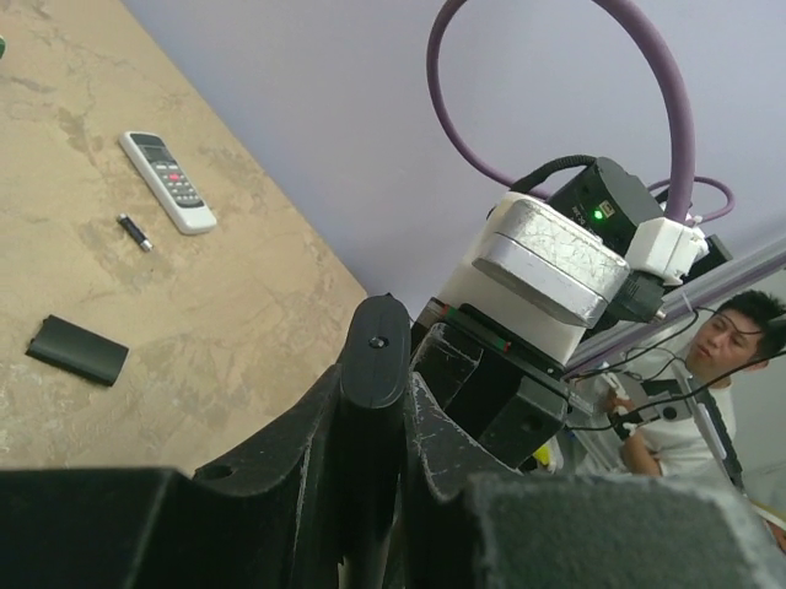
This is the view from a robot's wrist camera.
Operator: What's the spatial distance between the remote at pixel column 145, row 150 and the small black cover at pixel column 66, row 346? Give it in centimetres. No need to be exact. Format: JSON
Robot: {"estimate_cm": 27}
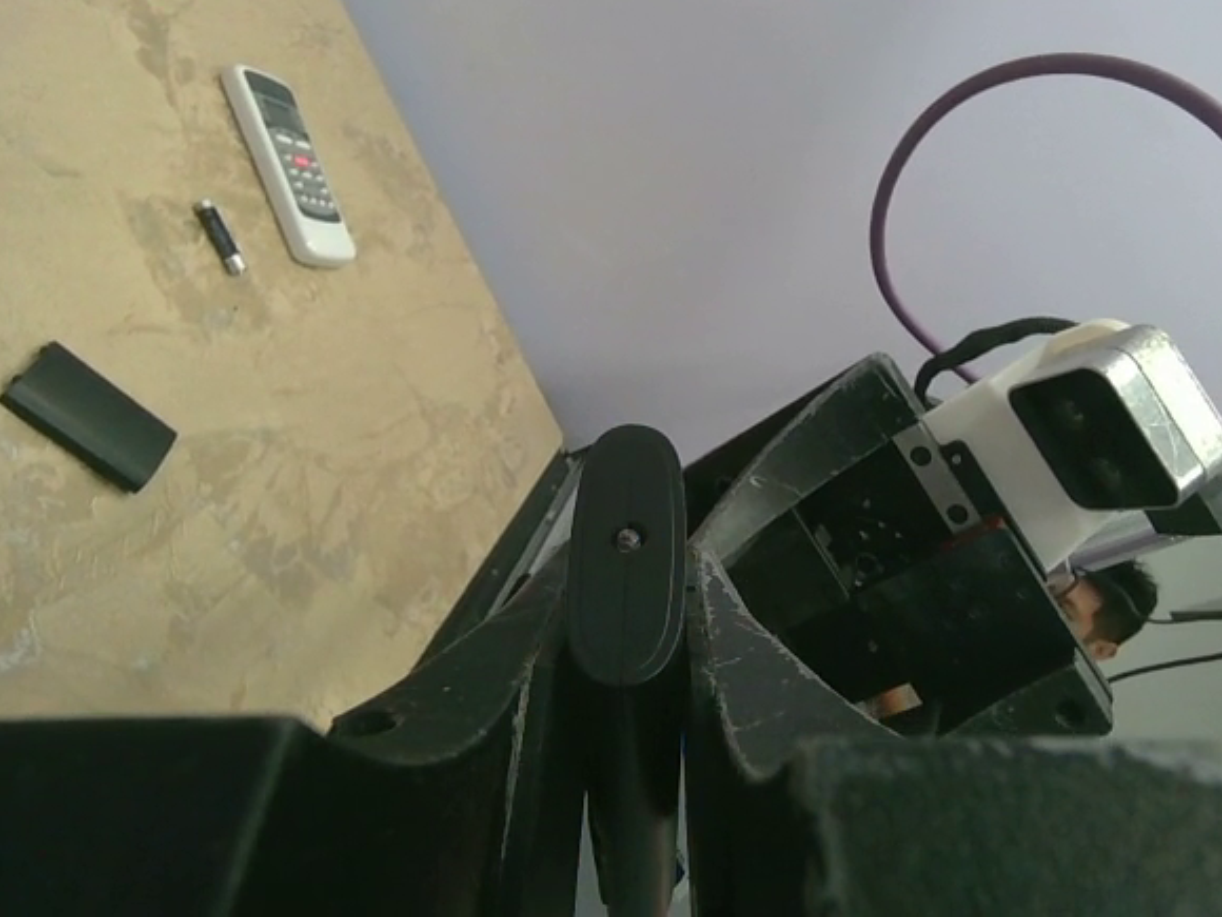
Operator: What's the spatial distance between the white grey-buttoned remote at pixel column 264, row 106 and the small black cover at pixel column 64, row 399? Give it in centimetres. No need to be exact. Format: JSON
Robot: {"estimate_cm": 27}
